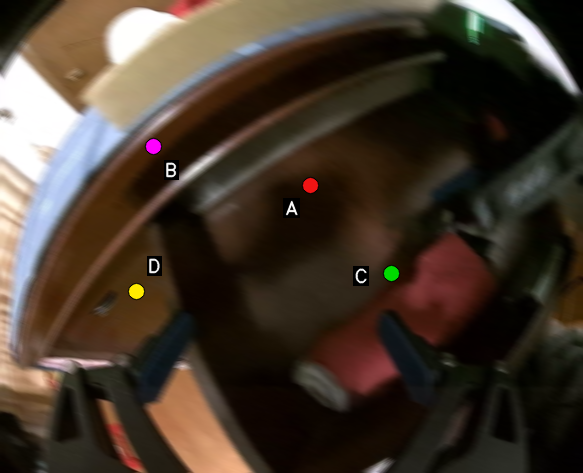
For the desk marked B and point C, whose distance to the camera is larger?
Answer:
Point C
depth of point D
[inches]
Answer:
~10 inches
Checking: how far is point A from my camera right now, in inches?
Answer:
~9 inches
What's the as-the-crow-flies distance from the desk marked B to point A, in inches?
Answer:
~6 inches
